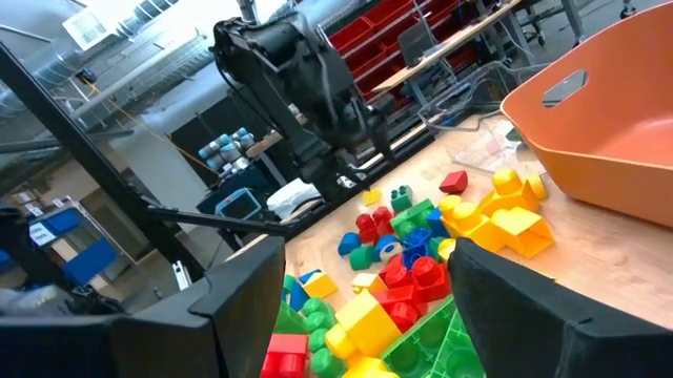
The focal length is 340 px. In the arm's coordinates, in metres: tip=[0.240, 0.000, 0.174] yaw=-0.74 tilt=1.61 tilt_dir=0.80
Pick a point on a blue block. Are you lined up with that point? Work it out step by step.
Blue block: pixel (440, 231)
Where the gripper would land if it went straight down: below the image
Offset right in the image: about 0.020 m
Offset up in the image: about 0.297 m
Image right, in the arm's axes = (cos(yaw), sin(yaw)) = (cos(-0.74), sin(-0.74)) = (0.738, -0.674)
Image up, in the arm's axes = (-sin(yaw), cos(yaw)) = (0.674, 0.738)
Move = offset right * image right + offset up * image up = 0.020 * (0.738, -0.674) + 0.297 * (0.674, 0.738) = (0.215, 0.206) m
New position = tip + move = (0.240, 0.000) + (0.215, 0.206) = (0.455, 0.206) m
Length of the move = sqrt(0.215^2 + 0.206^2) = 0.298 m
Lined up (within 0.02 m)? 0.298 >= 0.02, so no
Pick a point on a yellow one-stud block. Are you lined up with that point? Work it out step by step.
Yellow one-stud block: pixel (519, 224)
Where the gripper would land if it went straight down: below the image
Offset right in the image: about 0.086 m
Offset up in the image: about 0.203 m
Image right, in the arm's axes = (cos(yaw), sin(yaw)) = (cos(-0.74), sin(-0.74)) = (0.738, -0.674)
Image up, in the arm's axes = (-sin(yaw), cos(yaw)) = (0.674, 0.738)
Move = offset right * image right + offset up * image up = 0.086 * (0.738, -0.674) + 0.203 * (0.674, 0.738) = (0.200, 0.092) m
New position = tip + move = (0.240, 0.000) + (0.200, 0.092) = (0.440, 0.092) m
Length of the move = sqrt(0.200^2 + 0.092^2) = 0.220 m
Lined up (within 0.02 m)? 0.220 >= 0.02, so no
